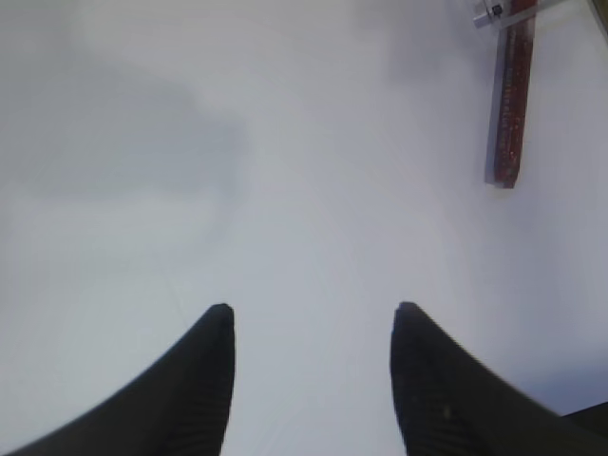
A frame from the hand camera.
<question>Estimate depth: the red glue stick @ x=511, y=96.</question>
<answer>Roughly 0.269 m.</answer>
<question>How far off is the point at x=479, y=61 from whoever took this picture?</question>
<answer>Roughly 0.275 m.</answer>
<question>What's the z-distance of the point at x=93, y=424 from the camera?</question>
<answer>Roughly 0.069 m.</answer>
